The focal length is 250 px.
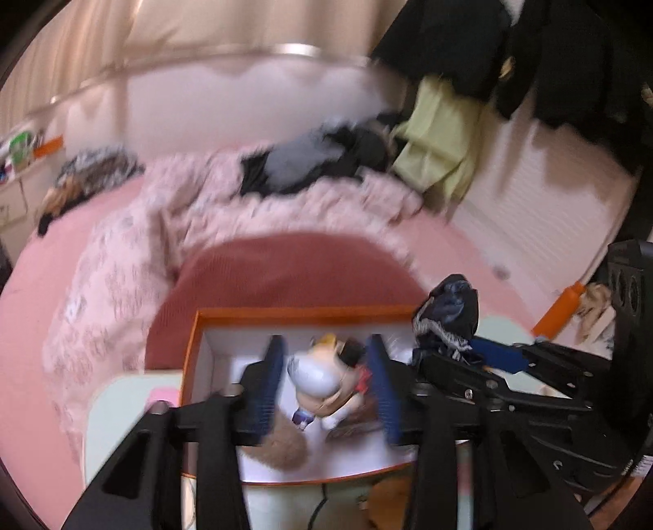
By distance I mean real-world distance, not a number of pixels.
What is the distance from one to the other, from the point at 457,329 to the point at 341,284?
0.483ft

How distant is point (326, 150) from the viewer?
838 millimetres

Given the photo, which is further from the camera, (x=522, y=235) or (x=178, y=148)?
(x=178, y=148)

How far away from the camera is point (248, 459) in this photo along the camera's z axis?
15.1 cm

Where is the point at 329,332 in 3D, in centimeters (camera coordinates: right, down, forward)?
(0.2, 4.7, 21.3)

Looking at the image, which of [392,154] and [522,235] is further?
[392,154]

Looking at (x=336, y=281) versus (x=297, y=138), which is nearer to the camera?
(x=336, y=281)

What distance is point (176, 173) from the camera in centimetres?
58.1

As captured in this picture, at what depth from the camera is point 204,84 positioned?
0.76m

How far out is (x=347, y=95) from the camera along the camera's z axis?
0.98m

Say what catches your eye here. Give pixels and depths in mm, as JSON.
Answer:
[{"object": "open orange box", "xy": [286, 314], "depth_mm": 194}, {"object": "tan fluffy ball", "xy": [282, 449], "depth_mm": 148}, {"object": "dark red cushion", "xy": [286, 269], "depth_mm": 272}]

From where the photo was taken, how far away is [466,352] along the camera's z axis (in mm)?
133

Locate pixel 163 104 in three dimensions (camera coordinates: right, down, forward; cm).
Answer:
(-72.6, -76.8, 74.1)

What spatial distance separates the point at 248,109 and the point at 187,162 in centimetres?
40.9

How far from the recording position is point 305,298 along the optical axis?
0.811 ft

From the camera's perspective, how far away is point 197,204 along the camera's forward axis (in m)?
0.64

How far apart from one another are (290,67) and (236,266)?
107.8cm

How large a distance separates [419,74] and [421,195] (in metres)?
0.52
